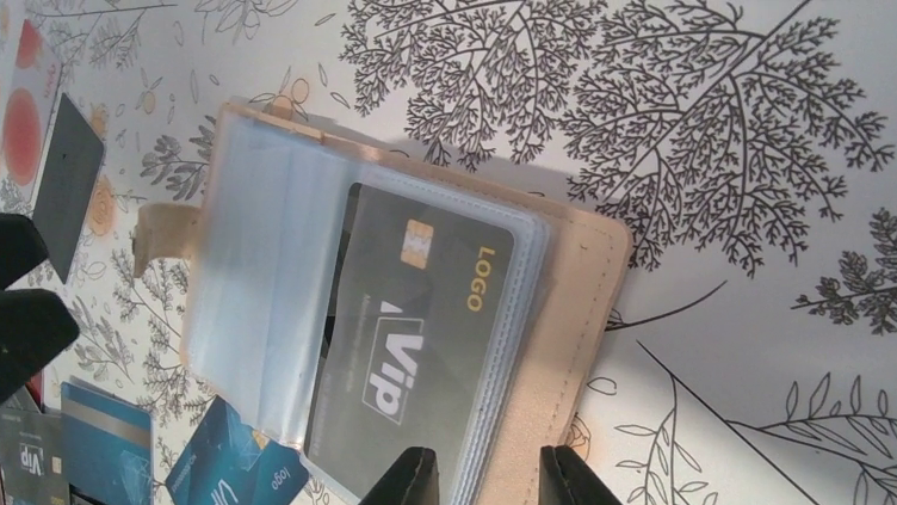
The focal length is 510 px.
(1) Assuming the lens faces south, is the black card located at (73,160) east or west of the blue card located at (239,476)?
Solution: East.
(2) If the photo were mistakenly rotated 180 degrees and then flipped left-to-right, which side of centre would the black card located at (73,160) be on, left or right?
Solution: Left.
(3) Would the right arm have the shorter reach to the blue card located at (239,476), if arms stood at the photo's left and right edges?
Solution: No.
